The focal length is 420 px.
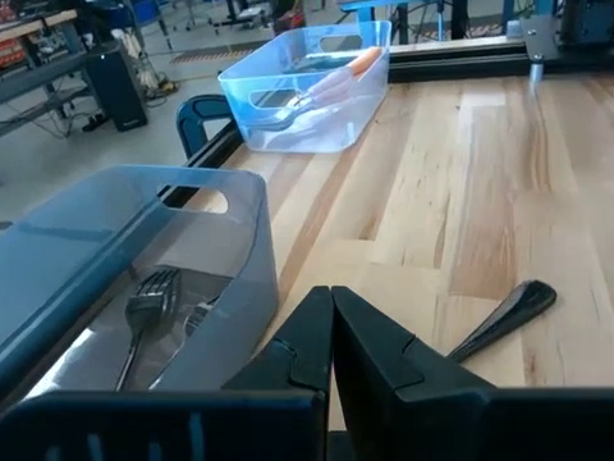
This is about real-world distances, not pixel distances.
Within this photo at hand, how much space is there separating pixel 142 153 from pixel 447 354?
3.036 m

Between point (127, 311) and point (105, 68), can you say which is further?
point (105, 68)

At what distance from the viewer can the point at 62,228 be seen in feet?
0.861

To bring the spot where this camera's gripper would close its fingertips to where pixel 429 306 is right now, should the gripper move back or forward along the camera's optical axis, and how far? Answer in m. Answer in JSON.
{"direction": "forward", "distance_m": 0.134}

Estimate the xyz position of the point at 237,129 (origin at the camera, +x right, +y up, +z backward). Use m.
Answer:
(-0.079, 0.113, -0.467)

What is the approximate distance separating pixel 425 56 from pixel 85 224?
49.2 centimetres

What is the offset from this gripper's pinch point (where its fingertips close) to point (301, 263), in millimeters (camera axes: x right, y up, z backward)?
(-11, -3, -183)

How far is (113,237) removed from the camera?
30.0 cm

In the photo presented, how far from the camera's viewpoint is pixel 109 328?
0.263 m

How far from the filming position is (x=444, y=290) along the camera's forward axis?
0.251m

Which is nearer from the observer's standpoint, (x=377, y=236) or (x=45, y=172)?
(x=377, y=236)

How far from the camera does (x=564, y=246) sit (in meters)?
0.264

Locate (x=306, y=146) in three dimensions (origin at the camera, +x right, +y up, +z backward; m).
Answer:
(-0.001, 0.086, -0.426)

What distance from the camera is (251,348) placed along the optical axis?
235 mm

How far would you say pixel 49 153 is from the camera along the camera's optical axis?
126.47 inches

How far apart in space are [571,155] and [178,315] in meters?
0.334

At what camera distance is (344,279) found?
0.894 ft

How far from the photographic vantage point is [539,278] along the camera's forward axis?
0.812 feet

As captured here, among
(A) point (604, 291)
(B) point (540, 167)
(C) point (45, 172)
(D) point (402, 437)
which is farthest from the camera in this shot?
(C) point (45, 172)

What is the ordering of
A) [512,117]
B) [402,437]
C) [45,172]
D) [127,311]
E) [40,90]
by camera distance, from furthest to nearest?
[40,90] → [45,172] → [512,117] → [127,311] → [402,437]

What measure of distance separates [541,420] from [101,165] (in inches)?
126.76

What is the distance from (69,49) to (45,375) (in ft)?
13.635

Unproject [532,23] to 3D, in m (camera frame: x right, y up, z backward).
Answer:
(0.313, 0.287, -0.581)

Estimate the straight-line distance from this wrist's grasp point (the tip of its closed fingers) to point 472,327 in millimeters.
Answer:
147

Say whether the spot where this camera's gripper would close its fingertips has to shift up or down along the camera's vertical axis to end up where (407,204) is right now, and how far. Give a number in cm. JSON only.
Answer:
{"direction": "up", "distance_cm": 4.1}

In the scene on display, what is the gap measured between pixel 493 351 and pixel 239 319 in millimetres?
131

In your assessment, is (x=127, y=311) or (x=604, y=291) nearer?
(x=604, y=291)
